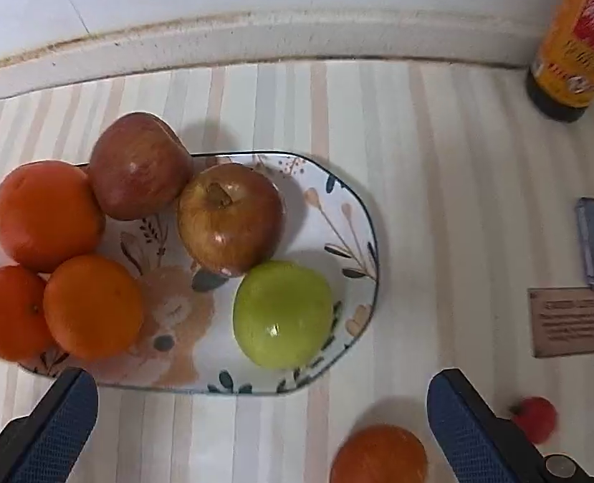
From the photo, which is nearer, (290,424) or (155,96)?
(290,424)

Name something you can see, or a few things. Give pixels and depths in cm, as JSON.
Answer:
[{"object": "plate", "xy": [354, 223], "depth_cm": 27.7}, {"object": "counter", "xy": [443, 166], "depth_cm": 31.7}]

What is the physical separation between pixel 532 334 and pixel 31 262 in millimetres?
331

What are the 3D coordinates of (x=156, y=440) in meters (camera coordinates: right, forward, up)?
(-0.088, 0.253, -0.128)

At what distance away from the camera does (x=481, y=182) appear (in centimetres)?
31.1

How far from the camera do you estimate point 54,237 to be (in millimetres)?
238

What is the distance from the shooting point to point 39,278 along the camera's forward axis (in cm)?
24.6

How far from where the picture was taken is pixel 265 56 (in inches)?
14.17

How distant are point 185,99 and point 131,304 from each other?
19.0 centimetres

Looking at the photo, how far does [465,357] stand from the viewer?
0.869 feet

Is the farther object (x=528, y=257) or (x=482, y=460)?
(x=528, y=257)

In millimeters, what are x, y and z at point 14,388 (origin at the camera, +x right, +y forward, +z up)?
(-208, 267, -109)

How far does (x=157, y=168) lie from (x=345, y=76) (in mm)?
190

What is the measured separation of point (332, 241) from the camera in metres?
0.285

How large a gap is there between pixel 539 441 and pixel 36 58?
0.502 metres

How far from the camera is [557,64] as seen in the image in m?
0.285

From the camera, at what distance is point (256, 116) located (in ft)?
1.117

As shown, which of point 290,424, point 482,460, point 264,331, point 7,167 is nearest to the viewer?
point 482,460
